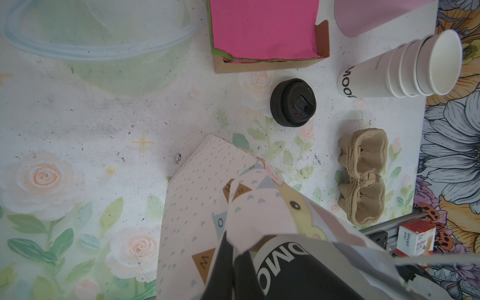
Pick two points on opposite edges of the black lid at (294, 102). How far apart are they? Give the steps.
True size: about 9.0 cm
Opposite edges: (270, 109), (314, 97)
Size in pixels = sqrt((314 - 270)^2 + (109 - 97)^2) = 46 px
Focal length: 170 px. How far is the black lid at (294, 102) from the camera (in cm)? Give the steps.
Depth = focal length * true size / size in pixels = 170 * 9.0 / 46 = 33.3 cm
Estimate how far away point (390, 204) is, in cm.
53.0
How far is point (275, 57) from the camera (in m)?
0.29
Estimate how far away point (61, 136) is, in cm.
24.3
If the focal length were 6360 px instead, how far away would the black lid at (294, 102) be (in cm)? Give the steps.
Depth = focal length * true size / size in pixels = 6360 * 9.0 / 46 = 1244.3 cm
